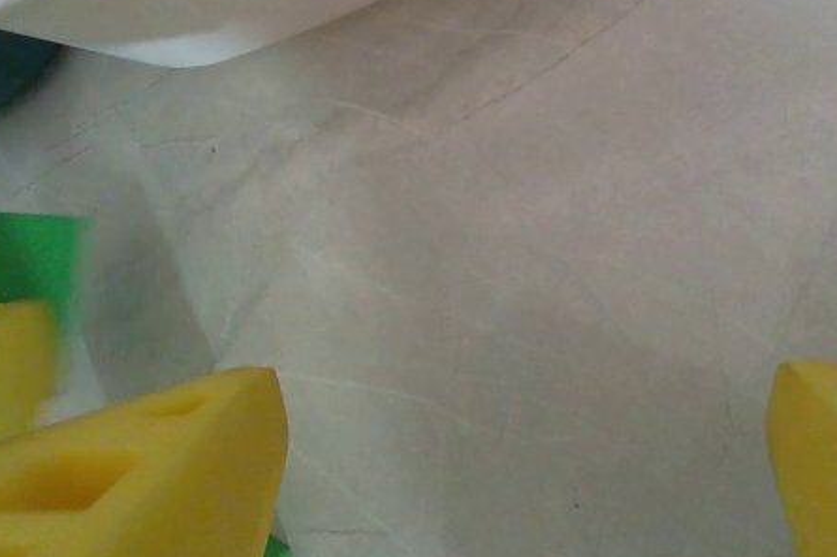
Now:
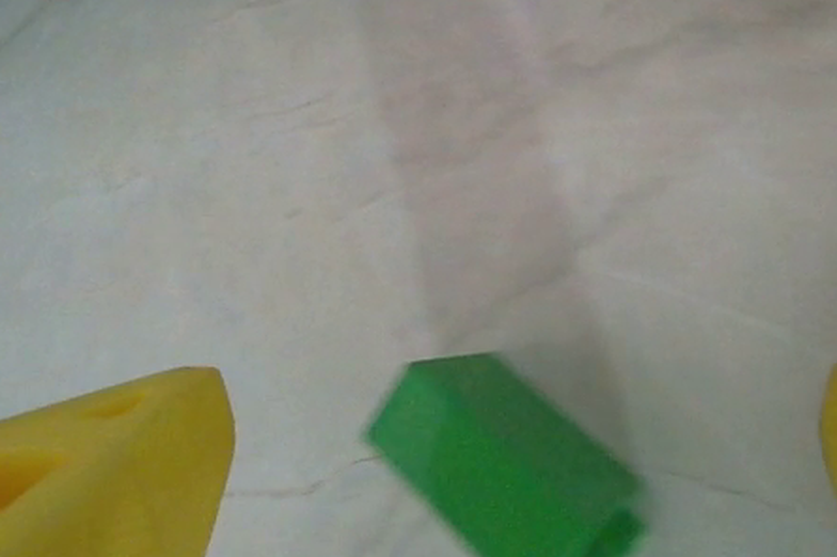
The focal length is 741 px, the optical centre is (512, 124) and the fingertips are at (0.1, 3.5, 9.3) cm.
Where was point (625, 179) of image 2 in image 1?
[239, 293]
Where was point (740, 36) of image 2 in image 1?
[295, 152]
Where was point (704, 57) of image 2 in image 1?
[275, 176]
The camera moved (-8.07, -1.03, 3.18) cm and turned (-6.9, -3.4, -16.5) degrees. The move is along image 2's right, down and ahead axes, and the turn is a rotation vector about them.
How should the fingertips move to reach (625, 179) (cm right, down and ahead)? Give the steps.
Match in image 1: (239, 293)
Lens distortion: small
Without the rotation = (239, 293) rotated by (6.9, 3.4, 16.5) degrees = (268, 125)
Parallax in x = 268 − 625 = -357 px
Pixels from centre = 268 − 512 = -244 px
Depth = (focal length × move right − pixels from centre × move ahead) ÷ parallax = (741 × (-8.07) − (-244) × 3.18) ÷ (-357) = (-5979.87 − (-775.92)) ÷ (-357) = -5203.95 ÷ (-357) = 14.6 cm
Right of the camera = (x − centre x) × depth ÷ focal length = (625 − 512) × 14.6 ÷ 741 = 2.2 cm
Down from the camera = (y − centre y) × depth ÷ focal length = (179 − 124) × 14.6 ÷ 741 = 1.1 cm
Offset = (right, down, depth) − fingertips = (2.2, 1.1, 14.6) − (0.1, 3.5, 9.3) = (2.1, -2.4, 5.3) cm
If I closed now, would that point be between the fingertips? no
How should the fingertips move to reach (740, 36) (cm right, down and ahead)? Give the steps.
Match in image 1: (295, 152)
Lens distortion: small
Without the rotation = (295, 152) rotated by (6.9, 3.4, 16.5) degrees = (354, 8)
Parallax in x = 354 − 740 = -386 px
Pixels from centre = 354 − 512 = -158 px
Depth = (focal length × move right − pixels from centre × move ahead) ÷ parallax = (741 × (-8.07) − (-158) × 3.18) ÷ (-386) = (-5979.87 − (-502.44)) ÷ (-386) = -5477.43 ÷ (-386) = 14.2 cm
Right of the camera = (x − centre x) × depth ÷ focal length = (740 − 512) × 14.2 ÷ 741 = 4.4 cm
Down from the camera = (y − centre y) × depth ÷ focal length = (36 − 124) × 14.2 ÷ 741 = -1.7 cm
Offset = (right, down, depth) − fingertips = (4.4, -1.7, 14.2) − (0.1, 3.5, 9.3) = (4.3, -5.2, 4.9) cm
If I closed now, would that point be between the fingertips? no
